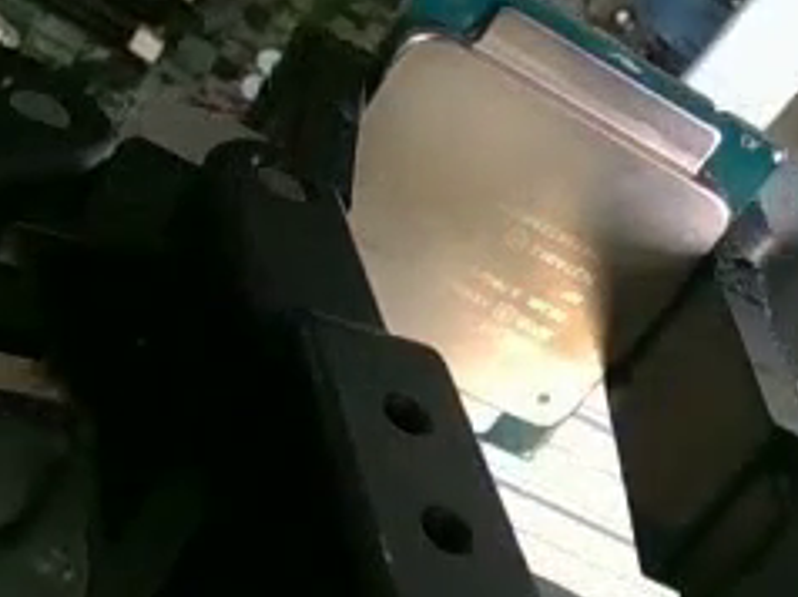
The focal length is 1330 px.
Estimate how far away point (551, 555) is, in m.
0.498
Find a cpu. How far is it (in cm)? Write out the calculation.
Position in the image: (521, 239)
Edge pixels: (380, 73), (657, 316)
Apparent span = sqrt((657 - 380)^2 + (316 - 73)^2) = 368 px
Physical span ≈ 4.2 cm
Depth = focal length * physical span / apparent span = 1330 * 4.2 / 368 = 15.2 cm
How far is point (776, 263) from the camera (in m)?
0.424
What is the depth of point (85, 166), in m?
0.105
